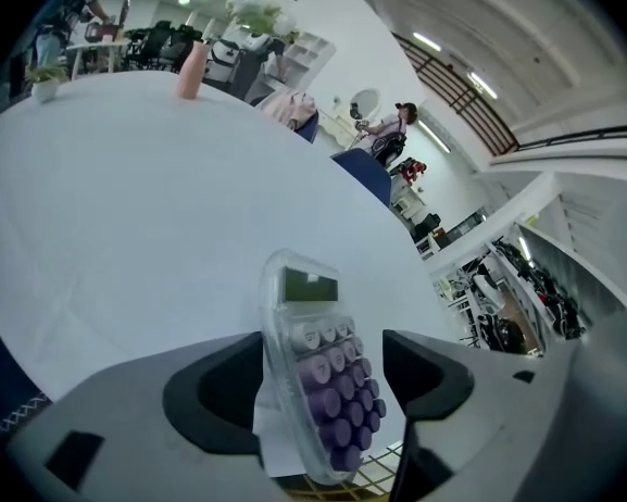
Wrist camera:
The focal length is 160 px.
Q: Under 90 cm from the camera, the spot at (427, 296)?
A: yes
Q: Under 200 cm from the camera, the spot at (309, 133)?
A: yes
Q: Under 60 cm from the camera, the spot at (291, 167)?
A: yes
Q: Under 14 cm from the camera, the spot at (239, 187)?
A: no
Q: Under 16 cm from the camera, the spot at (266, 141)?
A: no
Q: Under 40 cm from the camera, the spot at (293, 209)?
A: yes
